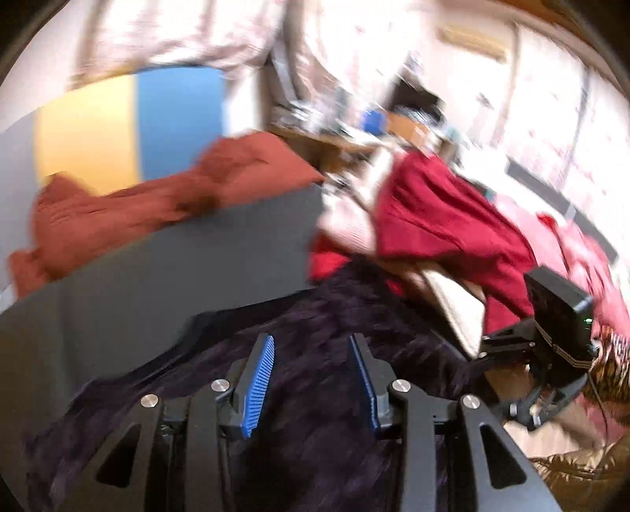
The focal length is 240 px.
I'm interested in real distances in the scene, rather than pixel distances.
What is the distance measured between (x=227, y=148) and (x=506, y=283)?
1.642ft

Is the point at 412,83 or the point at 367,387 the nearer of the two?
the point at 367,387

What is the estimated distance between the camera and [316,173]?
2.166 ft

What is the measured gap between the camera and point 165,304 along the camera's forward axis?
0.819ft

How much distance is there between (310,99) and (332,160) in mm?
405

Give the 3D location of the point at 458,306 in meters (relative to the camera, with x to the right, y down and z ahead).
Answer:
(0.190, 0.040, 0.267)

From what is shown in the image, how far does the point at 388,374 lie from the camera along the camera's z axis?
0.281 feet

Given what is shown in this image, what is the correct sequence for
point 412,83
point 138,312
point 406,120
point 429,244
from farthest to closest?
1. point 406,120
2. point 412,83
3. point 429,244
4. point 138,312

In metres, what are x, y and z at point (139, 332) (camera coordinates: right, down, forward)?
(-0.188, 0.064, 0.213)

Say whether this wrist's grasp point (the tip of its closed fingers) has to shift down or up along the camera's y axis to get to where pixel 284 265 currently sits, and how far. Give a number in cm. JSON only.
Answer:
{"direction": "up", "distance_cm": 4.7}

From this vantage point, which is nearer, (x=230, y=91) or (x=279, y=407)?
(x=279, y=407)

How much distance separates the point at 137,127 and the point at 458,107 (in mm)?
2942

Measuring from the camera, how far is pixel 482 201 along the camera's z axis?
338mm

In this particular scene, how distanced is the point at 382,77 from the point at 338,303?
7.170 feet

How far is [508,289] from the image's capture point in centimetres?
24.7

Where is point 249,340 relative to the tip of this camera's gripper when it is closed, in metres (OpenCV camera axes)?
(-0.055, 0.026, 0.081)

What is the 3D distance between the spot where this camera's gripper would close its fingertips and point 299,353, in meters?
0.091

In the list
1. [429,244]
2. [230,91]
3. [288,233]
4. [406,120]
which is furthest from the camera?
[406,120]

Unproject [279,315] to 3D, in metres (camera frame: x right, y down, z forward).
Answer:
(-0.032, 0.041, 0.244)

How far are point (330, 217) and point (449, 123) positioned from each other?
2753mm

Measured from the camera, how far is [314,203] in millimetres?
498

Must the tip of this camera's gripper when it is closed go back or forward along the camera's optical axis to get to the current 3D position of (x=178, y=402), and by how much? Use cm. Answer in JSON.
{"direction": "back", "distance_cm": 5.8}

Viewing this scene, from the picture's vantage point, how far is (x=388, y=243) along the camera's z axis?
29.2 centimetres

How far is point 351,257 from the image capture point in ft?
1.056

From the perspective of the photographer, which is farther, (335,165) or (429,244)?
(335,165)

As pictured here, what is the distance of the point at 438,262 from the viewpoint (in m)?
0.292

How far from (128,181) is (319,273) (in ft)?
2.540
